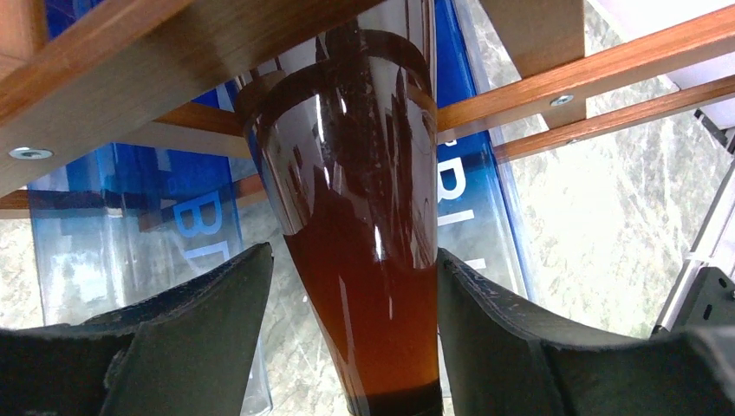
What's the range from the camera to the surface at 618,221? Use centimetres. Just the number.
32.9
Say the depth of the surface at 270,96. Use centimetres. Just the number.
9.6
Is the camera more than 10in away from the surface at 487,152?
Nope
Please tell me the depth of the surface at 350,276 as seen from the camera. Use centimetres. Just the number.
10.2
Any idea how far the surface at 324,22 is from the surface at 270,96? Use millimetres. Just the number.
37
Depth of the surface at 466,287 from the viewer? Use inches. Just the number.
4.0
